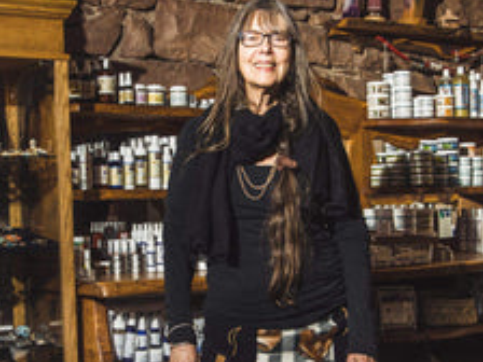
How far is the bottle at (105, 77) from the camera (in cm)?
342.0
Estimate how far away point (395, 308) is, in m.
3.527
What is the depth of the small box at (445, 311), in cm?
366.4
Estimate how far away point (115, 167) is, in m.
3.365
